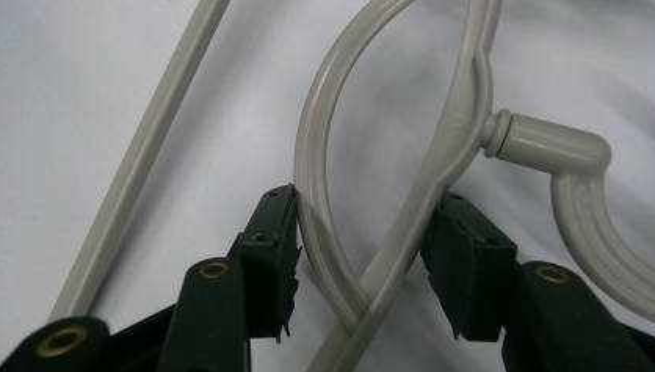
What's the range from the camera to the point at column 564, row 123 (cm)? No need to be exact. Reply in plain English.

It's roughly 12 cm from the lens.

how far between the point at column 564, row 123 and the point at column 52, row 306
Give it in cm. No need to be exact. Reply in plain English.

Close to 19 cm.

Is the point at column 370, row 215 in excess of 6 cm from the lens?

yep

